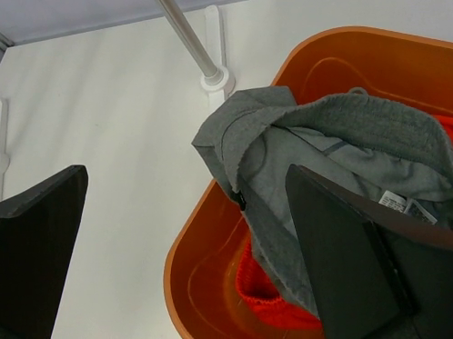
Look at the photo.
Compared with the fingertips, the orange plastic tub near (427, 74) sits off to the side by 27.2 cm right.
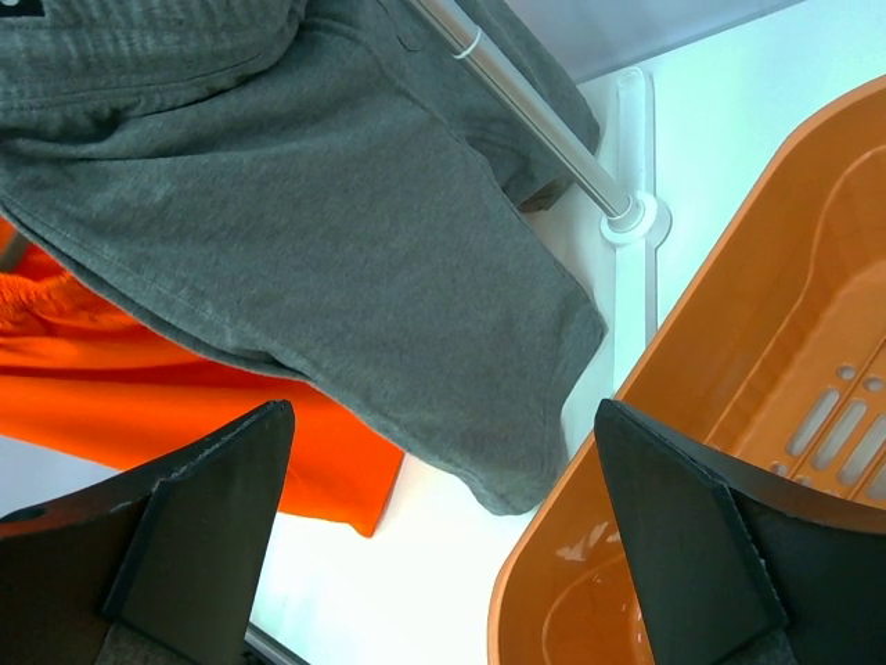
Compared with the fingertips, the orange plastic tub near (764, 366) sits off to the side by 21.0 cm right.
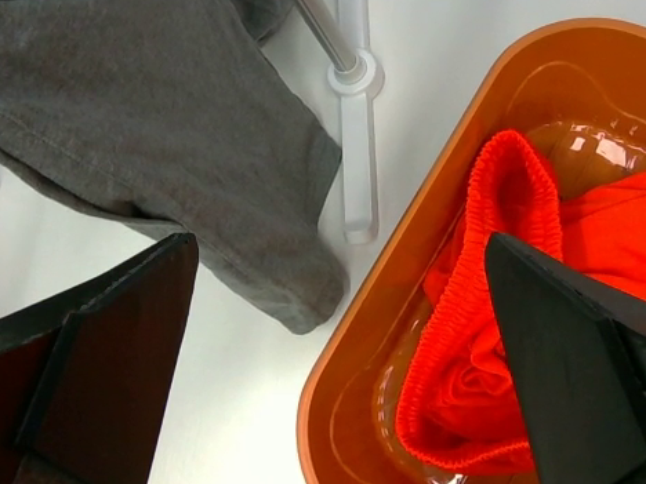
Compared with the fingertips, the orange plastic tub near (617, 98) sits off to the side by 22.6 cm right.
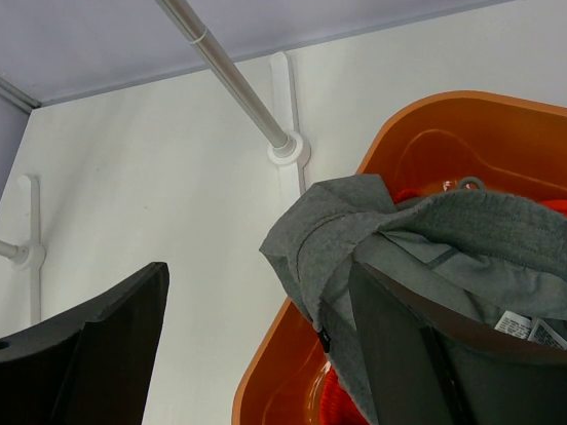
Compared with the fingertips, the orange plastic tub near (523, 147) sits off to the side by 24.5 cm right.
